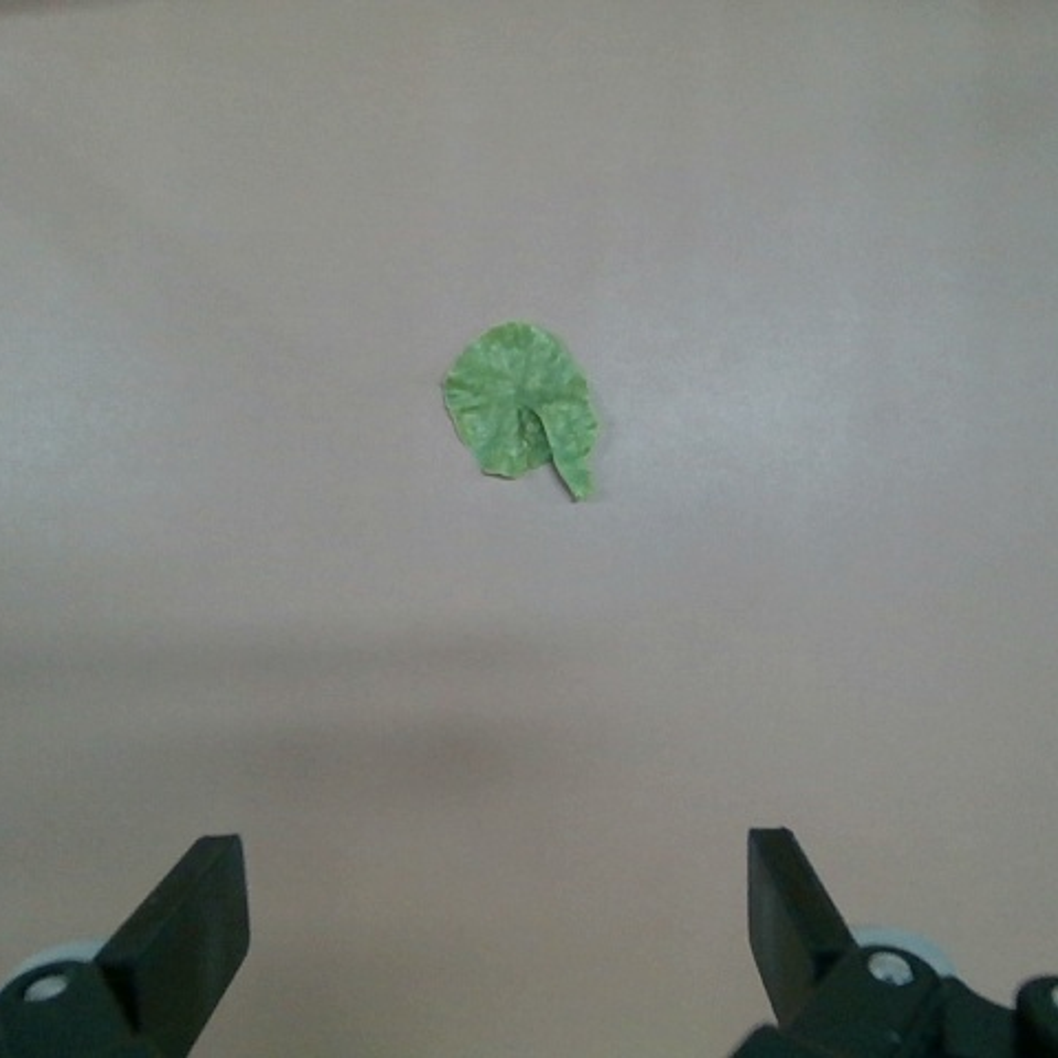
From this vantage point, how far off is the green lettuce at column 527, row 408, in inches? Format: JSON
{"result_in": 25.6}

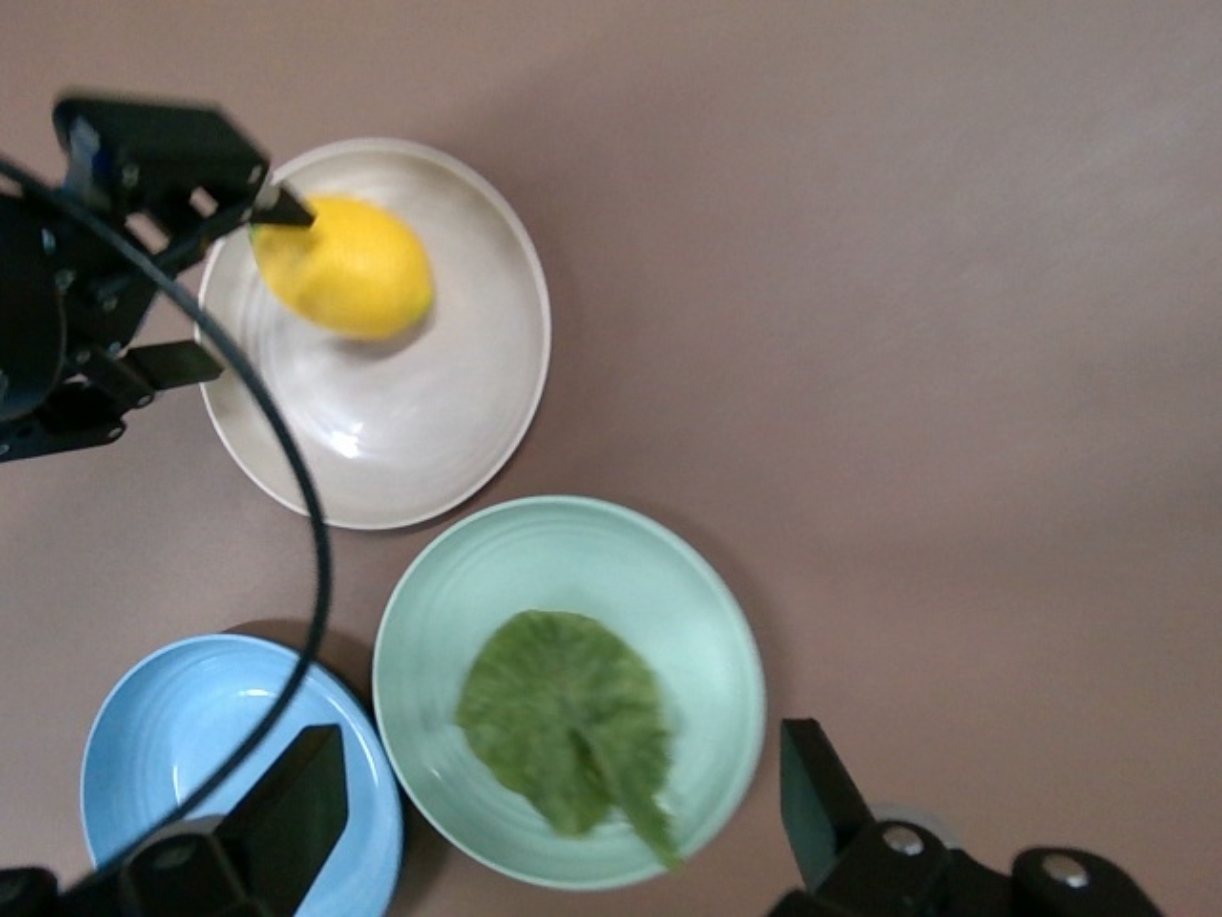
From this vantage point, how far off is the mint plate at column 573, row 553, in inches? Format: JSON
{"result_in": 14.7}

